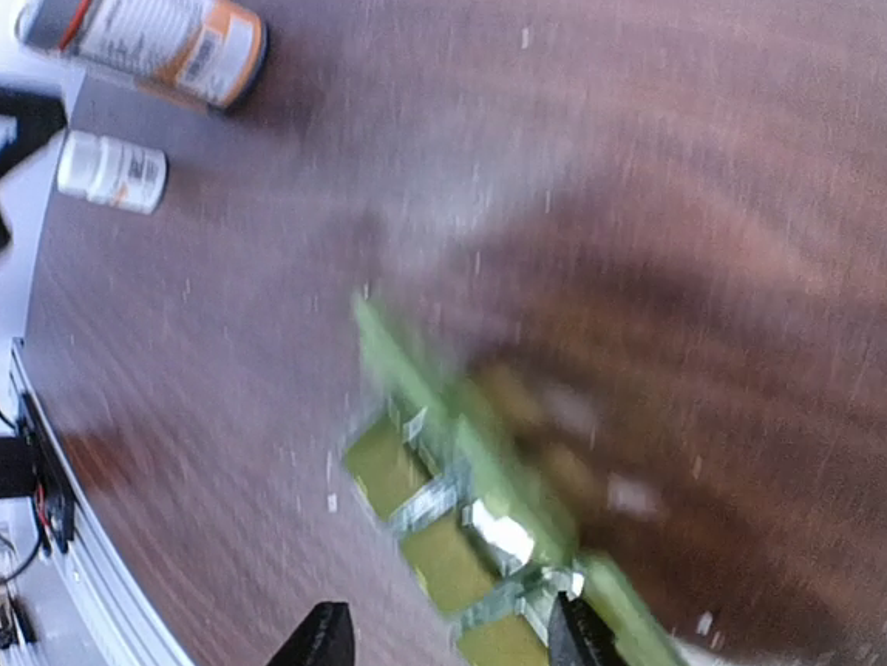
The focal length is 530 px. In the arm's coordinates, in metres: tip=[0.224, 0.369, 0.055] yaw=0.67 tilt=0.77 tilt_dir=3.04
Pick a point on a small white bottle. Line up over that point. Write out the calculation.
Small white bottle: at (102, 170)
Going straight down, the gripper lands at: (499, 595)
Offset right in the picture ≈ -0.212 m
Offset up in the picture ≈ 0.160 m
Picture right, in the arm's axes = (cos(yaw), sin(yaw)) = (cos(0.67), sin(0.67)) = (0.784, 0.621)
Picture up, in the arm's axes = (-sin(yaw), cos(yaw)) = (-0.621, 0.784)
Move = offset right · picture right + offset up · picture up = -0.212 · (0.784, 0.621) + 0.160 · (-0.621, 0.784) = (-0.266, -0.006) m
New position = tip + move = (0.224, 0.369) + (-0.266, -0.006) = (-0.042, 0.363) m
Distance to move = √((-0.266)² + (-0.006)²) = 0.266 m
Lined up already (within 0.02 m)? 0.266 ≥ 0.02, so no
